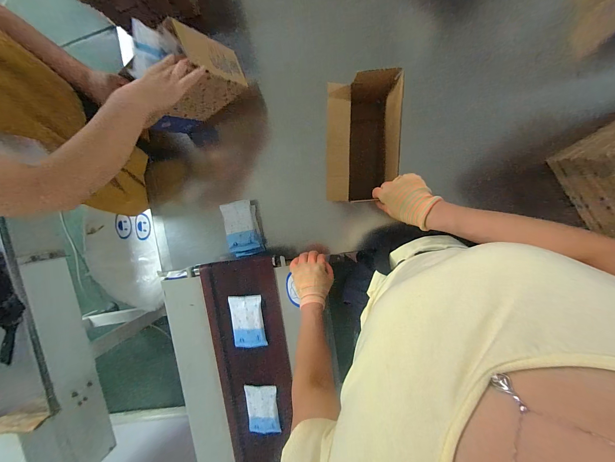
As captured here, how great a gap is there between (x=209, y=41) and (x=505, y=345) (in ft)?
2.19

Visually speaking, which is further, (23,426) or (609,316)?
(23,426)

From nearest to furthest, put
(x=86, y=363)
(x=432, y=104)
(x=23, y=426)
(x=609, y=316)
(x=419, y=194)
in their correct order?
1. (x=609, y=316)
2. (x=419, y=194)
3. (x=23, y=426)
4. (x=86, y=363)
5. (x=432, y=104)

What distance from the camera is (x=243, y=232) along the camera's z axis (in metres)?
0.69

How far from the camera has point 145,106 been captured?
1.520 ft

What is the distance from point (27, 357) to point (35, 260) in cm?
30.1

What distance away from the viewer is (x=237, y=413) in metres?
0.71

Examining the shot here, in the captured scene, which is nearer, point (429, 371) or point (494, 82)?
point (429, 371)

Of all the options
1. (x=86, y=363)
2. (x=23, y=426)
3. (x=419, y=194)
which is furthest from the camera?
(x=86, y=363)

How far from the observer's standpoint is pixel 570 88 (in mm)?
719

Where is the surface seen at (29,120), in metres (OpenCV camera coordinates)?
(-0.505, -0.200, 0.470)

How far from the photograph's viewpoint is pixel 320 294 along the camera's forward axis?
0.60m

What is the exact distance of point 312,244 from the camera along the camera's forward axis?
822mm

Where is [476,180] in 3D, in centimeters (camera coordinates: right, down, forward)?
(68.9, -20.7, 105.1)

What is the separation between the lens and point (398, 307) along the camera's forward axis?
253 millimetres

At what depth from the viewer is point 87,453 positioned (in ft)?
2.87

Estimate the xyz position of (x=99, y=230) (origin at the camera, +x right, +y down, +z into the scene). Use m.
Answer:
(-0.788, -0.003, 0.978)

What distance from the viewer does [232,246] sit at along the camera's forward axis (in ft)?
2.30

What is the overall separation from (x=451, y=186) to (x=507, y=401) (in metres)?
1.18

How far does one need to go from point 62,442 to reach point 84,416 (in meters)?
0.08

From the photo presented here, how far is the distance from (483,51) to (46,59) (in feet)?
4.05

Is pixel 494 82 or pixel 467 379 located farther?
pixel 494 82

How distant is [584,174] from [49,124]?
3.547 ft
